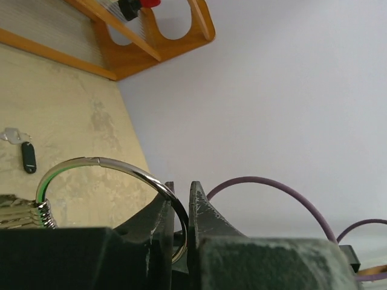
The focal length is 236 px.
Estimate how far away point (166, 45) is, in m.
0.60
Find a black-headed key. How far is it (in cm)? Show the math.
Location: (28, 157)
Endpoints: (27, 141), (30, 174)
Apparent span = √((30 - 27)² + (174 - 141)²) = 33 px
Real span ≈ 4.9 cm
Depth = focal length × real span / apparent span = 236 × 4.9 / 33 = 35.0 cm
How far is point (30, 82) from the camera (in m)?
0.39
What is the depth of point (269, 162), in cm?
67.8
